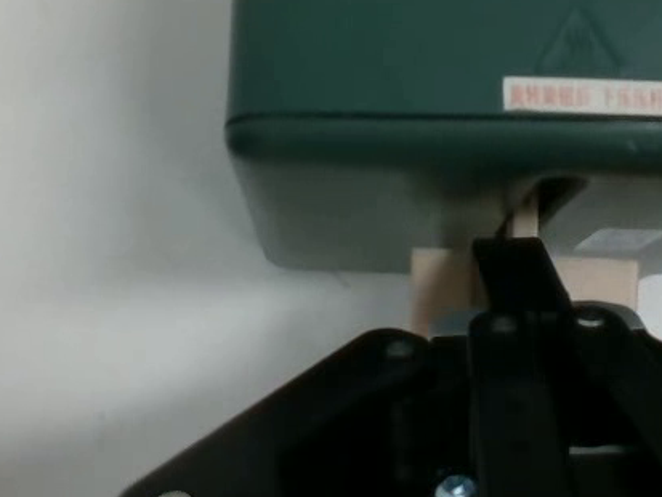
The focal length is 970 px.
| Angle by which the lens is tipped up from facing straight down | 10 degrees |
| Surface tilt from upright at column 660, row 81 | 87 degrees |
